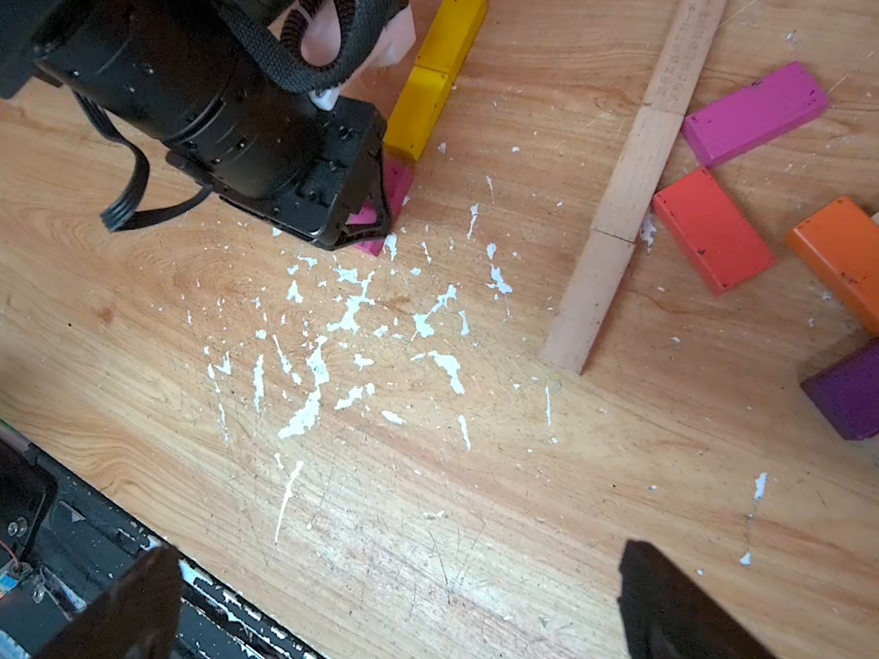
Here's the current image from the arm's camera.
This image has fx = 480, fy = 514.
If the robot picked up the magenta block seen at (746, 120), which horizontal direction would it need to carry it to reach the yellow block seen at (423, 96)?

Left.

Is the magenta block seen at (746, 120) wider than what fits between fingers that open to 7.5 centimeters? (Y/N)

N.

